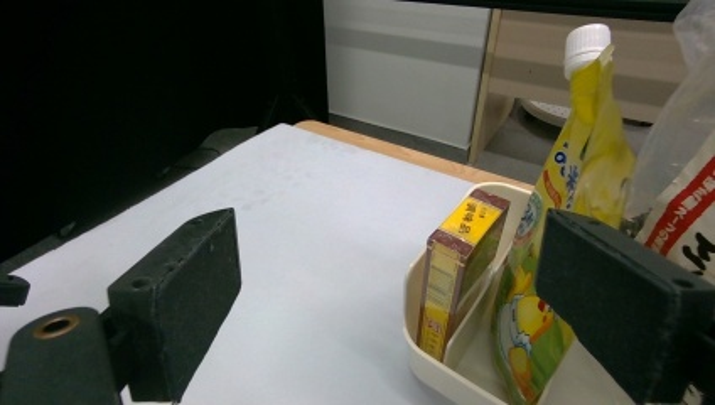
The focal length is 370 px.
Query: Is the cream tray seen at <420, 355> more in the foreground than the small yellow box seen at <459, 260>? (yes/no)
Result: no
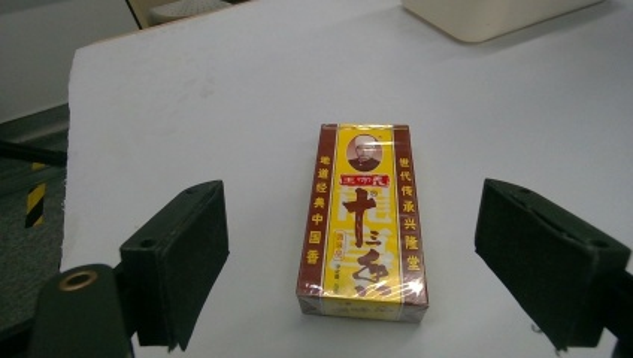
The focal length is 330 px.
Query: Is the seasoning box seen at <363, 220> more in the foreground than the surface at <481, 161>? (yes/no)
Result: yes
